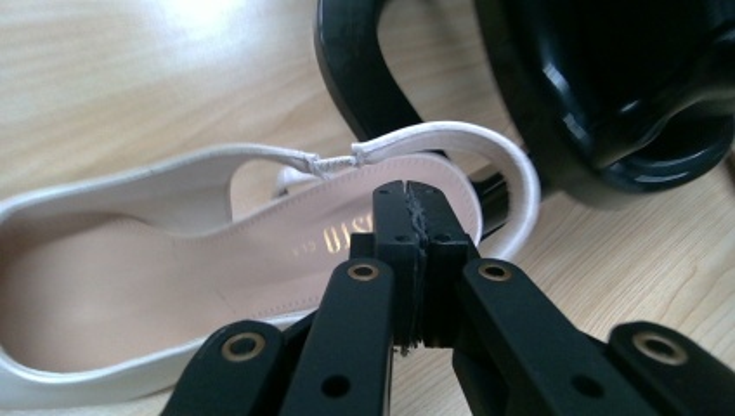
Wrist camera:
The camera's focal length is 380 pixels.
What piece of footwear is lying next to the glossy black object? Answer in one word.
Shoe
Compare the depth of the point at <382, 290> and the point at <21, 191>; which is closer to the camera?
The point at <382, 290>.
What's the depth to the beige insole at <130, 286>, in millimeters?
162 millimetres.
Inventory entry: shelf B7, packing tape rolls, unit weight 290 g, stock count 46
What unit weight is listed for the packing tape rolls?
The listed unit weight is 290 g.
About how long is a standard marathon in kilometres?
A standard marathon is about 42.2 kilometres long.
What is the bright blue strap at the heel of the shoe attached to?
The strap is whitish, not blue; it's attached to the shoe's sides.
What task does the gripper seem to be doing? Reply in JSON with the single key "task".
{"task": "reaching for or handling the heel end of a shoe"}
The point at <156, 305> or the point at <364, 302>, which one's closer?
The point at <364, 302>.
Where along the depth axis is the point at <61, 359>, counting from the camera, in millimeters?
146 millimetres.
